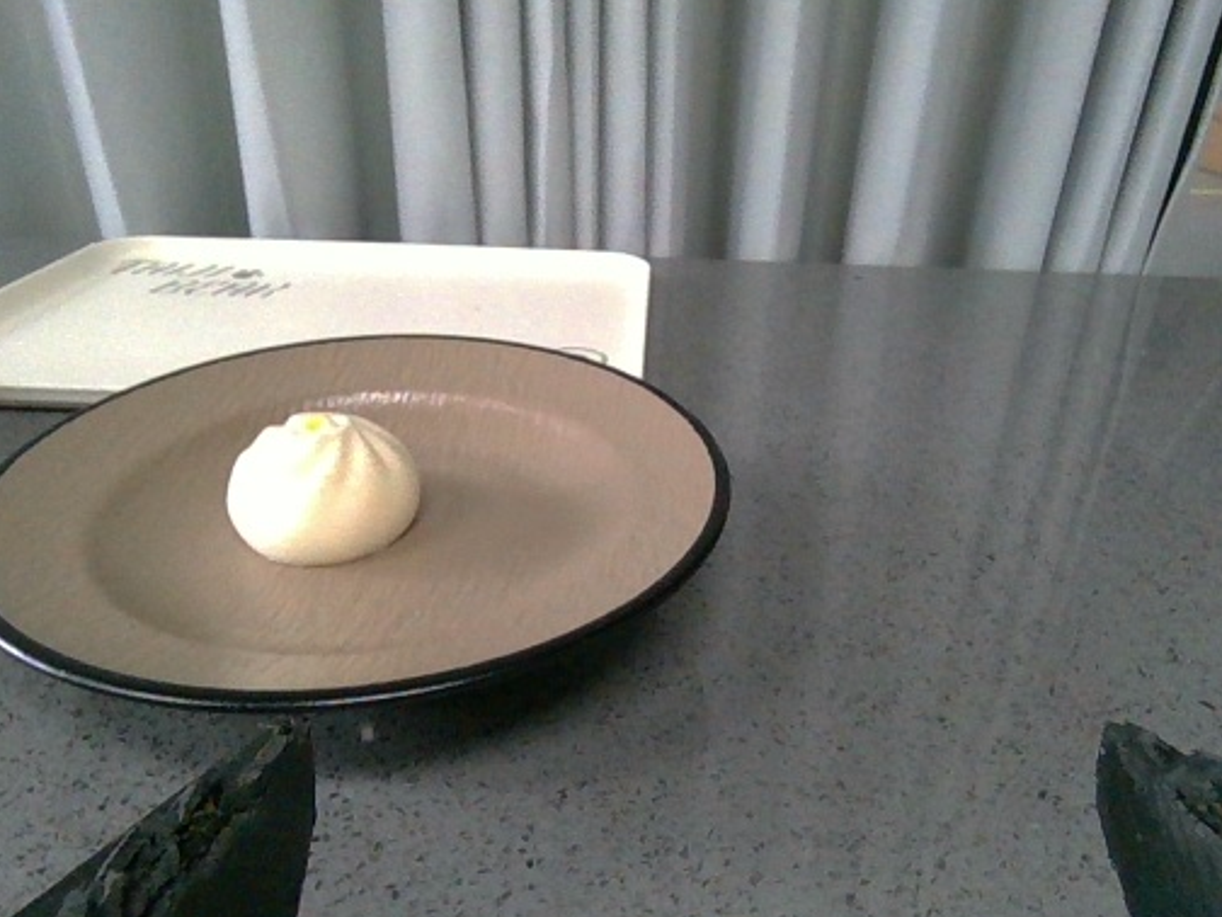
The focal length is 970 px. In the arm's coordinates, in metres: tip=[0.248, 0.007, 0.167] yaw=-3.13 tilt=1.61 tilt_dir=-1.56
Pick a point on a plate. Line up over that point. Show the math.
Plate: at (575, 491)
Where the gripper would land: below the picture
Gap right in the picture: about -0.021 m
Gap up in the picture: about 0.228 m
Picture right, in the arm's axes = (cos(yaw), sin(yaw)) = (cos(-3.13), sin(-3.13)) = (-1.000, -0.012)
Picture up, in the arm's axes = (-sin(yaw), cos(yaw)) = (0.012, -1.000)
Move = gap right * picture right + gap up * picture up = -0.021 * (-1.000, -0.012) + 0.228 * (0.012, -1.000) = (0.024, -0.228) m
New position = tip + move = (0.248, 0.007) + (0.024, -0.228) = (0.272, -0.221) m
Length of the move = sqrt(0.024^2 + (-0.228)^2) = 0.229 m
Lined up to begin with (within 0.02 m)? 0.229 >= 0.02, so no
